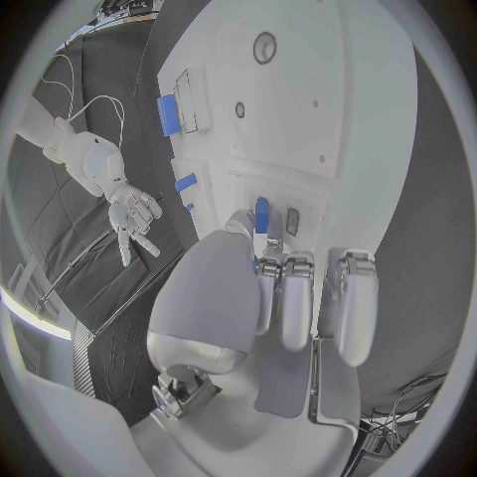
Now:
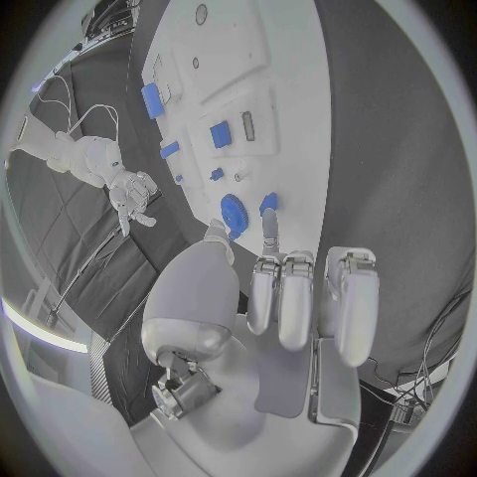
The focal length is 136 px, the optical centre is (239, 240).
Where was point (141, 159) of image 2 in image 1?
[143, 152]
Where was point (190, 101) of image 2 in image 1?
[219, 143]
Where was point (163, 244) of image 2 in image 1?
[157, 243]
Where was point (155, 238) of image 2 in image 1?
[149, 235]
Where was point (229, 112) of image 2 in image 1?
[272, 195]
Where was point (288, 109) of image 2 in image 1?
[338, 230]
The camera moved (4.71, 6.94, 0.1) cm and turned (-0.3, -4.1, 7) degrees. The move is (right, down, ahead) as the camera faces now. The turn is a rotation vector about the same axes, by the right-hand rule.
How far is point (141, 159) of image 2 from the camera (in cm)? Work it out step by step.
Match in image 1: (143, 152)
Lens distortion: too large to triangulate
Estimated depth: about 84.9 cm
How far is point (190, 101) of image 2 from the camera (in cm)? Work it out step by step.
Match in image 1: (219, 143)
Lens distortion: too large to triangulate
Estimated depth: about 15.6 cm
